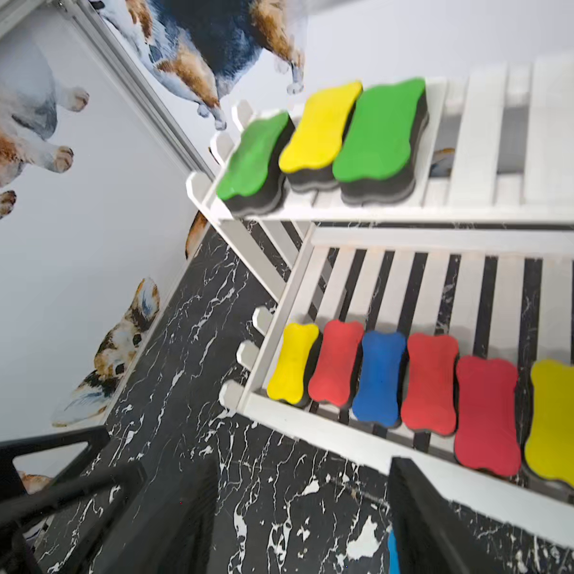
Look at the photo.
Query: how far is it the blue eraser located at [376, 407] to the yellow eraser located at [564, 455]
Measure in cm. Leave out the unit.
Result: 11.5
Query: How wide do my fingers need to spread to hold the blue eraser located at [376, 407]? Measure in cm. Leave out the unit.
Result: 3.1
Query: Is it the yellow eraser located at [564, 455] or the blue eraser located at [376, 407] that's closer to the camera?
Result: yellow eraser
